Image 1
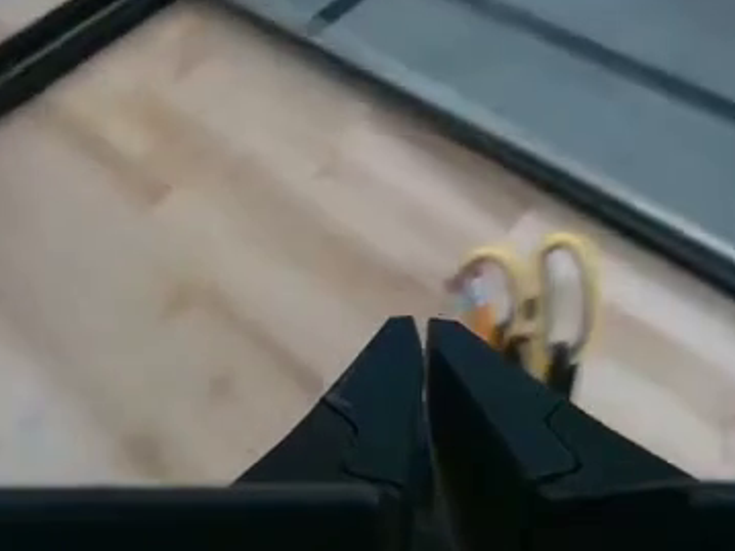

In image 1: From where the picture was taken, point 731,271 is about 0.479 m away.
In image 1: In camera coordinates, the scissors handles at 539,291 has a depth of 0.494 m.
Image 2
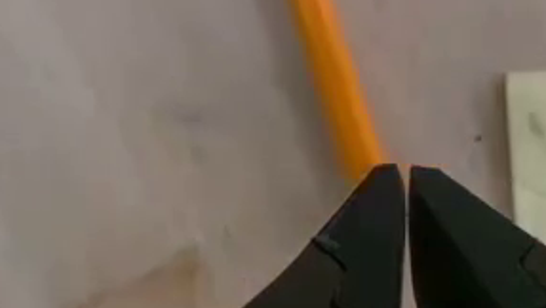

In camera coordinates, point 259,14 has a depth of 0.117 m.
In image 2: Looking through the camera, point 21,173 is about 0.132 m away.
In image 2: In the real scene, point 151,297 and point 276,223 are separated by 0.030 m, point to point.
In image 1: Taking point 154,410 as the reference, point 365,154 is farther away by 0.111 m.
